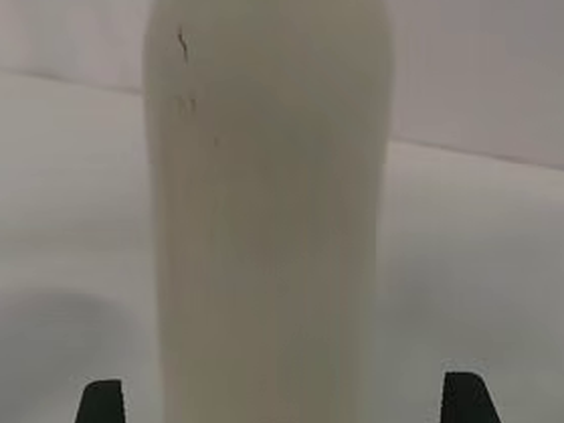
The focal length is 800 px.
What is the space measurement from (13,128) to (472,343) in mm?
339

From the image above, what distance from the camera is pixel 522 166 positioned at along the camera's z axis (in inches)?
19.70

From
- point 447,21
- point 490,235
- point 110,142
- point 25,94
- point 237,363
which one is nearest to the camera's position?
point 237,363

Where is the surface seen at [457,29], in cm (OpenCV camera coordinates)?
(10.5, -10.9, 47.1)

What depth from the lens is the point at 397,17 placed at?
0.48 meters

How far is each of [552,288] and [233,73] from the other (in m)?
0.26

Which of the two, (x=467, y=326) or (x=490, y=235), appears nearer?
(x=467, y=326)

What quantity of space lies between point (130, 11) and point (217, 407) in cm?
37.8

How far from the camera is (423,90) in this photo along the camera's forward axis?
0.50m

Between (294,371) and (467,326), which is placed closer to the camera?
(294,371)

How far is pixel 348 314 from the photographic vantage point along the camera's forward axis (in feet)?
0.76

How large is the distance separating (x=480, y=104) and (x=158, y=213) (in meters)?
0.32

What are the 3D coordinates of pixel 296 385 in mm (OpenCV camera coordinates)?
(4, 49, 232)

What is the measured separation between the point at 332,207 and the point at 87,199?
279 mm

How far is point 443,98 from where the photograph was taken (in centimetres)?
49.8

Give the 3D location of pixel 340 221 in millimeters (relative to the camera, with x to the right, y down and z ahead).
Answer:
(15, 2, 211)

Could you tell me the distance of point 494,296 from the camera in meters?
0.39

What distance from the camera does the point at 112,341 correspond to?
0.35 m

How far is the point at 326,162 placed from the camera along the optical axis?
19.8 cm

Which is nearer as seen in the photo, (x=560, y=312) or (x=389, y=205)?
(x=560, y=312)

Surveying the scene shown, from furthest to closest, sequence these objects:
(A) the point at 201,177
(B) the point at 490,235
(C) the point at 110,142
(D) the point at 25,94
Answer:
(D) the point at 25,94 > (C) the point at 110,142 > (B) the point at 490,235 > (A) the point at 201,177

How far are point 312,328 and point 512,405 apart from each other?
0.14 metres

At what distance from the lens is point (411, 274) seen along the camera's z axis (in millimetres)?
401
